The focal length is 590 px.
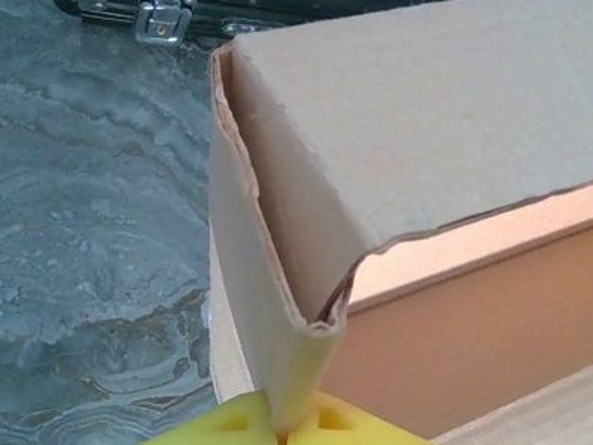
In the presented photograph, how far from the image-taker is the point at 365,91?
7.4cm

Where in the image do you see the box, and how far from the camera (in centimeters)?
(457,115), 7.4 centimeters

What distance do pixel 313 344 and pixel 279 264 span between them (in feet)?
0.035

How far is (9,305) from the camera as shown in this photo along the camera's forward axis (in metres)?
0.261

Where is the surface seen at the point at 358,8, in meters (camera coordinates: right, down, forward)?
(0.031, -0.108, 0.296)

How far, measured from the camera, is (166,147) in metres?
0.304

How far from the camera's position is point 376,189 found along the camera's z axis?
0.065m

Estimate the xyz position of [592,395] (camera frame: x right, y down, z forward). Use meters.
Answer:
(0.082, 0.048, 0.168)

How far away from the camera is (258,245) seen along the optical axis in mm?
73

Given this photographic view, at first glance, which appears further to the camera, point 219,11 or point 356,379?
point 219,11

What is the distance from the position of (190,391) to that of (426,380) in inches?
6.00

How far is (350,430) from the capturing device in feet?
0.254

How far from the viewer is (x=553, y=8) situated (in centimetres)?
9.3

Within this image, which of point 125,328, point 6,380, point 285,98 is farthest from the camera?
point 125,328

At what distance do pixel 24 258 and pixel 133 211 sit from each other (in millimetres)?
55

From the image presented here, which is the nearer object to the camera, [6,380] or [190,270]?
[6,380]

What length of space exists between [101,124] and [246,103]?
0.238 metres

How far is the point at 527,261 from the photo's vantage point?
7.01 inches
